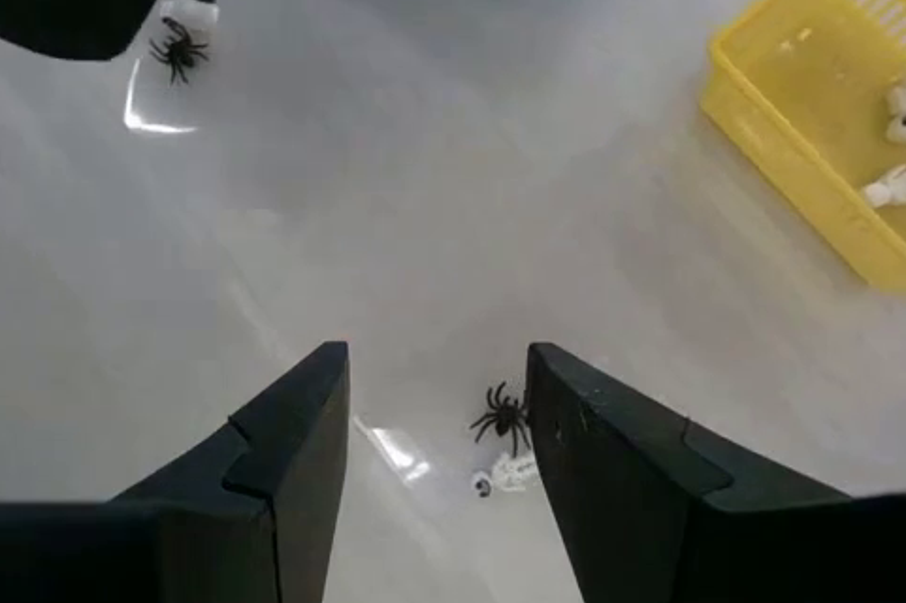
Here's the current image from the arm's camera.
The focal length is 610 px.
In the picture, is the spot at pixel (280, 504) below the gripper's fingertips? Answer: Yes.
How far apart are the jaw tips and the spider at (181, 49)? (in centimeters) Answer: 30.2cm.
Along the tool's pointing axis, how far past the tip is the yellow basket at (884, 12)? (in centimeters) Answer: 22.1cm.
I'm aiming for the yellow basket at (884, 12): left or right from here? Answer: Right.
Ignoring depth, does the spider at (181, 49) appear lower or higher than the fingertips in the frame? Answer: Higher.
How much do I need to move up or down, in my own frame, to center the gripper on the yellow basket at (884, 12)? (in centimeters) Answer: Up by 7.2cm.
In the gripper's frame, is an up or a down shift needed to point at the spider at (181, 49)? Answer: Up.
